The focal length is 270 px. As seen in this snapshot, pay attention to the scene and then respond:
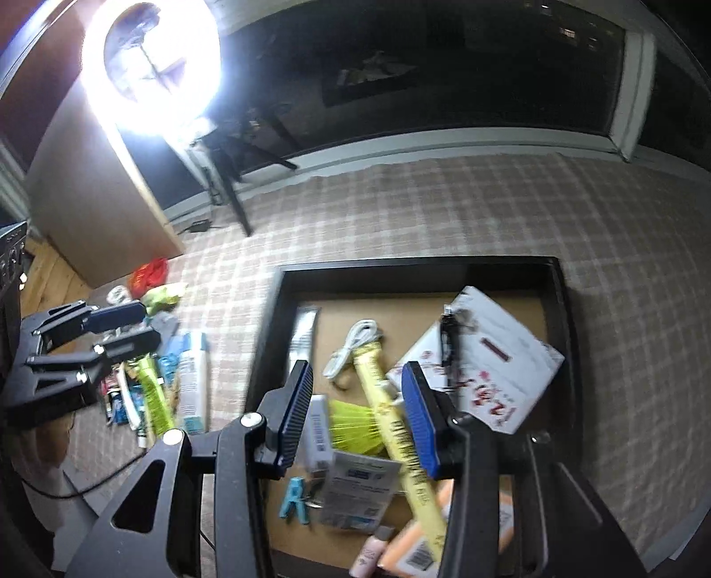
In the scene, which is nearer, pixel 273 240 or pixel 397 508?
pixel 397 508

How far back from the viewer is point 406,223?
1.166ft

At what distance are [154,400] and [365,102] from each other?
57.9cm

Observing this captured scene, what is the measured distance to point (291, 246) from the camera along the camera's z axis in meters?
0.389

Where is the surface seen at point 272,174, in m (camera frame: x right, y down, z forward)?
(-0.164, -0.234, 0.472)

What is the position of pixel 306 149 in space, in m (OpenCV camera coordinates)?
(-0.094, -0.273, 0.452)

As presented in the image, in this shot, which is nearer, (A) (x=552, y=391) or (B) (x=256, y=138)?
(A) (x=552, y=391)

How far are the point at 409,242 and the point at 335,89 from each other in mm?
285

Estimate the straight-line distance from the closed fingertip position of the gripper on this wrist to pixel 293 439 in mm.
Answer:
56

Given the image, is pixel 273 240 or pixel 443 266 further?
pixel 273 240

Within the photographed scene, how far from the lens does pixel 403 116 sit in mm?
390

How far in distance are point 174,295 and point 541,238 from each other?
0.571 meters

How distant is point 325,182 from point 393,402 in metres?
0.372

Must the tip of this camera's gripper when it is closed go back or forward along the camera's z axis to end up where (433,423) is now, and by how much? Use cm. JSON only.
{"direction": "back", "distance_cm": 5.6}

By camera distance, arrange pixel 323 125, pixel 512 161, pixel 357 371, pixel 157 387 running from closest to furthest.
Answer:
pixel 357 371
pixel 157 387
pixel 512 161
pixel 323 125

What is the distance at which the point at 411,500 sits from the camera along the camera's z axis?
16.5 cm

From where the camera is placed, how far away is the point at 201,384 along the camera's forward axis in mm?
298

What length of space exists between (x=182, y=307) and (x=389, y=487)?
412mm

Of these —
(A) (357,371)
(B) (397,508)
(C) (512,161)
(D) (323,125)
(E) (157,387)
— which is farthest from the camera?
(D) (323,125)

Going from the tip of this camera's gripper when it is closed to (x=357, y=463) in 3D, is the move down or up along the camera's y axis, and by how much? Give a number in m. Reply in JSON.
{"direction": "down", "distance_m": 0.092}

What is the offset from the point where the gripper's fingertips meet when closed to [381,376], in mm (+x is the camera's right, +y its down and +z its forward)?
(21, 37, 111)

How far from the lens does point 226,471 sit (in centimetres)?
5.3

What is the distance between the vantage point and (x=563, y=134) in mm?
345

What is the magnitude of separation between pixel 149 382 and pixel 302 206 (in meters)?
0.379

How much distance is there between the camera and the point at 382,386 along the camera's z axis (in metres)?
0.232

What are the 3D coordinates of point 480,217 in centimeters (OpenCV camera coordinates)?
(16.6, -10.6, 33.1)

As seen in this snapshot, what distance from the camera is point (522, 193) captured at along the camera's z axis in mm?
332
